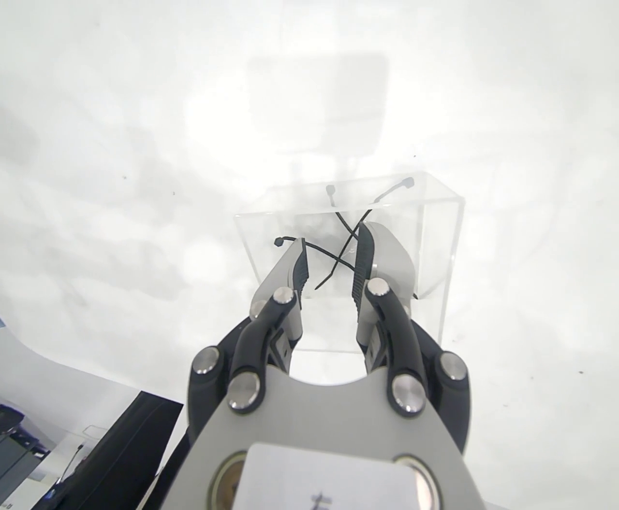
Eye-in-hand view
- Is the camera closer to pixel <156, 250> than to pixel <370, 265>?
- No
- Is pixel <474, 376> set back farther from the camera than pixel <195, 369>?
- Yes
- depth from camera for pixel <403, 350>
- 6.5 cm
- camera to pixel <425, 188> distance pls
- 11.9 cm
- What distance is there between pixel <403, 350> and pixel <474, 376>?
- 17.8 cm
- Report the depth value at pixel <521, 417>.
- 20.0 cm
